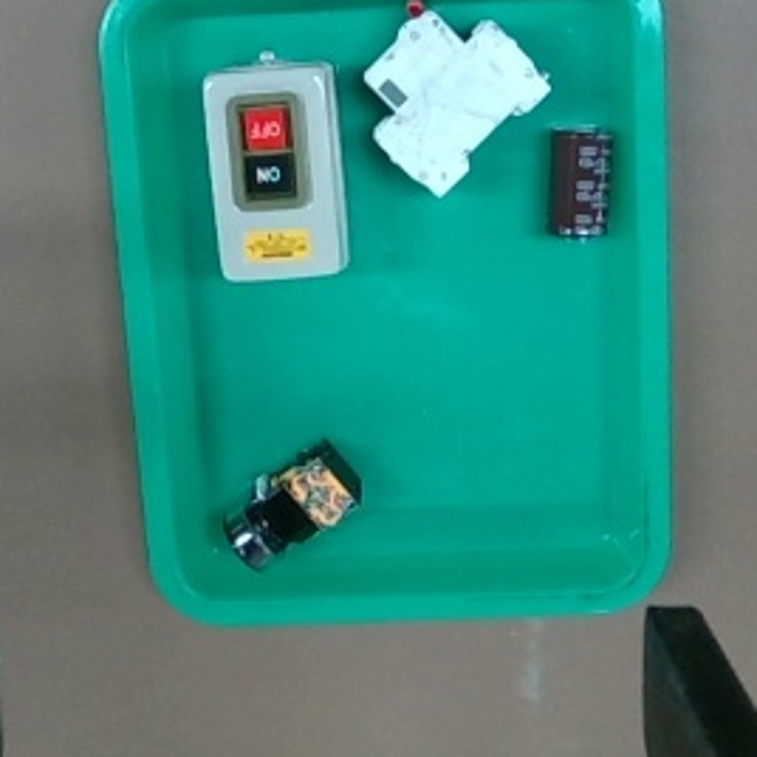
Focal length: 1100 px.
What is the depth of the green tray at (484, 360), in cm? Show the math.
Real span ≈ 26.2 cm
Opposite edges: (124, 301), (669, 273)
Span in pixels = √((669 - 124)² + (301 - 273)²) = 546 px
Distance from the camera = focal length · real span / span in pixels = 1100 · 26.2 / 546 = 52.8 cm
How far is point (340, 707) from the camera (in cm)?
59.9
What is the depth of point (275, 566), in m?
0.57
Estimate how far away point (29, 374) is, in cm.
57.1
